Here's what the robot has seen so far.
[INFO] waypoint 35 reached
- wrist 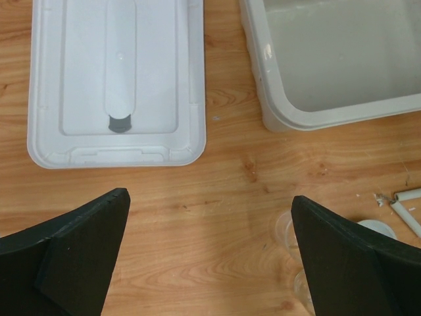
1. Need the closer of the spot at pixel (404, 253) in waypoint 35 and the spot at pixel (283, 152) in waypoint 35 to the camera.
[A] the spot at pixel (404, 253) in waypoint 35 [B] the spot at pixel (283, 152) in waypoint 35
[A]
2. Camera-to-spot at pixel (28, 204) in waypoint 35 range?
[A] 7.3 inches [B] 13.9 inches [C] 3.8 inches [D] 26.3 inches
[B]
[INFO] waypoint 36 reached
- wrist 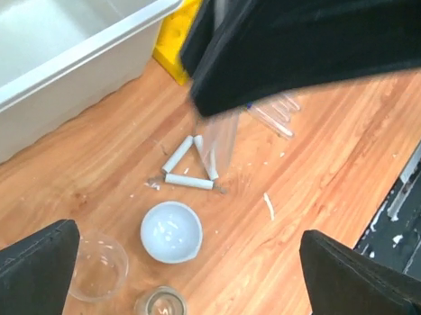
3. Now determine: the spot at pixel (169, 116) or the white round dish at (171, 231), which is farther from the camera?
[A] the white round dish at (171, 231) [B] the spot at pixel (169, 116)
[B]
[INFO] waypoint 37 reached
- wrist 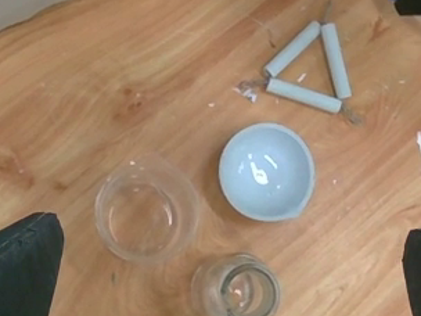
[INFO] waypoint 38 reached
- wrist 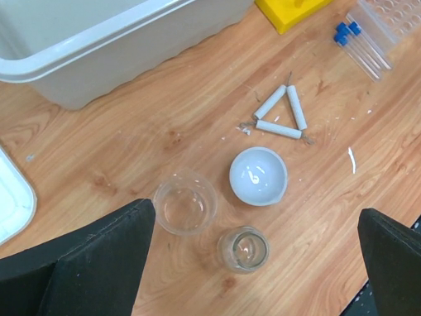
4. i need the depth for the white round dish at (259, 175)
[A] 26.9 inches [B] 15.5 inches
[B]
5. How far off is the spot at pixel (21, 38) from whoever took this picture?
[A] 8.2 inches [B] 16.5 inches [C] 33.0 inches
[B]
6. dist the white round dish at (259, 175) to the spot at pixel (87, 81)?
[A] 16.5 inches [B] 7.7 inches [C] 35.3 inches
[B]
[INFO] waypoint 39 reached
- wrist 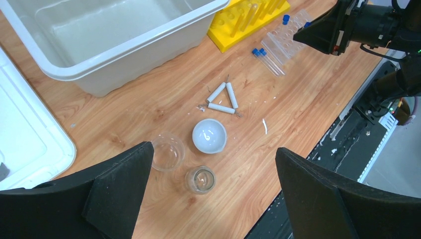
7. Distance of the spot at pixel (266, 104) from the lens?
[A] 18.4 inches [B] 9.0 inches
[A]
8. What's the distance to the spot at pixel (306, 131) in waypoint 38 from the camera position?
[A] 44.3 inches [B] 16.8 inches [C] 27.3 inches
[B]
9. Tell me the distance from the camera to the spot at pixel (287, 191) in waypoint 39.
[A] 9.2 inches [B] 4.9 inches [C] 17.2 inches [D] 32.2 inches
[B]
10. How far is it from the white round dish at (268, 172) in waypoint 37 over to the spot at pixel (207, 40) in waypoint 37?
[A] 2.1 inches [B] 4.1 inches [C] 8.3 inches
[B]
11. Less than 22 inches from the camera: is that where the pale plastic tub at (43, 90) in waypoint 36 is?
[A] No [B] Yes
[B]
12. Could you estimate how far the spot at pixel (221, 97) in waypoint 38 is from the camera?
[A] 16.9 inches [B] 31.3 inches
[A]
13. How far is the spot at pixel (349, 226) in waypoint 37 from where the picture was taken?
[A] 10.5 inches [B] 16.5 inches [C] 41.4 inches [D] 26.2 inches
[B]
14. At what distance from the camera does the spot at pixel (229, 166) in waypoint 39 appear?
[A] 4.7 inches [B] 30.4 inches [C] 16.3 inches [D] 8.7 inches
[C]
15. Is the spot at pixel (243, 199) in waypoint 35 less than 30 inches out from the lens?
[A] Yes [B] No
[A]
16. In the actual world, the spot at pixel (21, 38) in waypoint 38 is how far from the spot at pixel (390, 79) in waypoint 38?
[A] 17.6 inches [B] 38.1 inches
[A]
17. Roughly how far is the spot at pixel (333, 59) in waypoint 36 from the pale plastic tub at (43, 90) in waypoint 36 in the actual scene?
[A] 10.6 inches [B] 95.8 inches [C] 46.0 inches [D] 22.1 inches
[A]
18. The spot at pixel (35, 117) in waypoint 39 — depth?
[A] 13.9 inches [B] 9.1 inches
[A]
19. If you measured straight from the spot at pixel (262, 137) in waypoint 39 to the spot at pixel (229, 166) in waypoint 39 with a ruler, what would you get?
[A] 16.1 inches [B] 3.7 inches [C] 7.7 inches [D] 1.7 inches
[B]
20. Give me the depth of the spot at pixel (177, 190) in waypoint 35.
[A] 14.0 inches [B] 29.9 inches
[A]
